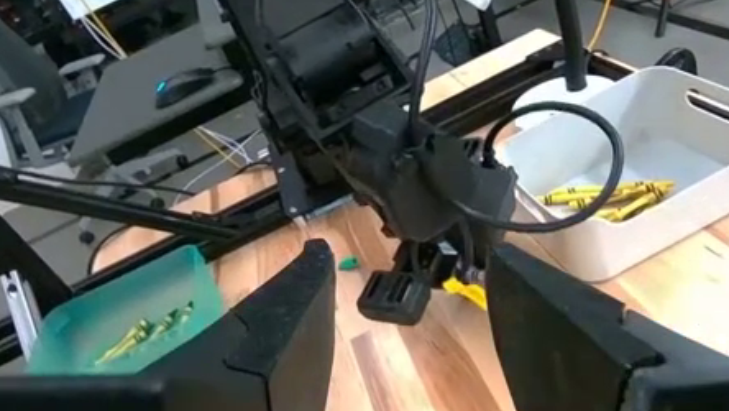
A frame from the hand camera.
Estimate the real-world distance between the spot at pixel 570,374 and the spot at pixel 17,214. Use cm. 381.8 centimetres
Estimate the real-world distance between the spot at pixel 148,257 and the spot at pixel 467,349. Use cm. 45.4 centimetres
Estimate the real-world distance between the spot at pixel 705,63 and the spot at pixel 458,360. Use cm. 209.6 centimetres
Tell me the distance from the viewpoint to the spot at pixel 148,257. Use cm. 70.4 centimetres
